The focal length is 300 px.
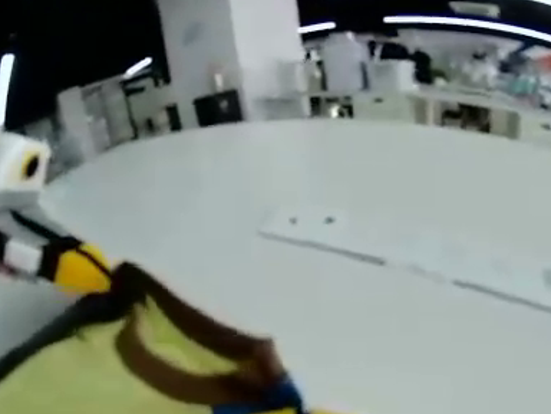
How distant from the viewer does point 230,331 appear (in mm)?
162

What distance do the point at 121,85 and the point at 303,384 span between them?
641.2cm

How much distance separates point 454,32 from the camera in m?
4.390

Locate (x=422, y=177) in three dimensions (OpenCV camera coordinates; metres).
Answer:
(0.190, -0.045, 0.363)

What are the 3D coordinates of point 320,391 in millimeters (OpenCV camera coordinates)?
(22, 91, 129)

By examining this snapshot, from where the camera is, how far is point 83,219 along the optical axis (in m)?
0.467

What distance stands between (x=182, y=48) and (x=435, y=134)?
8.883 feet

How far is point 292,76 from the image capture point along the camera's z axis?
2292mm

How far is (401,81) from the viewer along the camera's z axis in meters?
1.860

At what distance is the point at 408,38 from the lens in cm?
490.5

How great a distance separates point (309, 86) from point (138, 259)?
90.66 inches

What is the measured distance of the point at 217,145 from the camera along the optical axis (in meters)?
0.745

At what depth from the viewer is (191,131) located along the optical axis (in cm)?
118.3

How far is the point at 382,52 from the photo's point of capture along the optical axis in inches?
132.06

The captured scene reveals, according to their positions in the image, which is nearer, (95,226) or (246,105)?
(95,226)

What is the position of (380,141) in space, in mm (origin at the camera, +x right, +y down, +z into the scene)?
(200, -133, 555)

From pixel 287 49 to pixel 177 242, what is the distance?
2914 mm

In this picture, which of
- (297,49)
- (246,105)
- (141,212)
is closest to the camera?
(141,212)

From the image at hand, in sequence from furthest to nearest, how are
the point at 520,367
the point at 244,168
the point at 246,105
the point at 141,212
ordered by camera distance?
1. the point at 246,105
2. the point at 244,168
3. the point at 141,212
4. the point at 520,367

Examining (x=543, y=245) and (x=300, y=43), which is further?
(x=300, y=43)

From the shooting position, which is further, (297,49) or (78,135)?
(78,135)

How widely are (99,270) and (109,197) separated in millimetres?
396

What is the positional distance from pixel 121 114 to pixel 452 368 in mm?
6330
